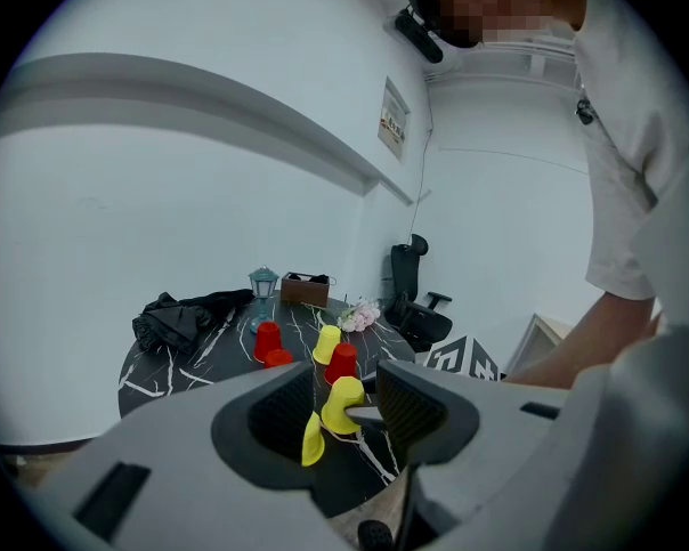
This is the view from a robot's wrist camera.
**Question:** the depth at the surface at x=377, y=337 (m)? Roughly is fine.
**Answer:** 0.6 metres.

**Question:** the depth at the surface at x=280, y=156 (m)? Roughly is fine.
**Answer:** 0.7 metres.

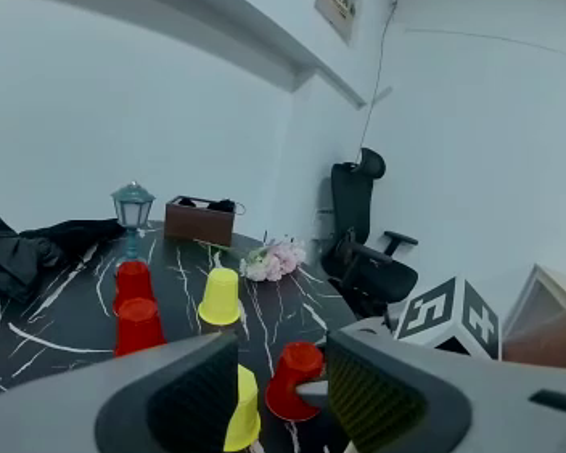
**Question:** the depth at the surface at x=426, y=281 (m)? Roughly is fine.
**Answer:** 1.5 metres.

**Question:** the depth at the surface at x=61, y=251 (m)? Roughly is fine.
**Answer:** 0.4 metres.

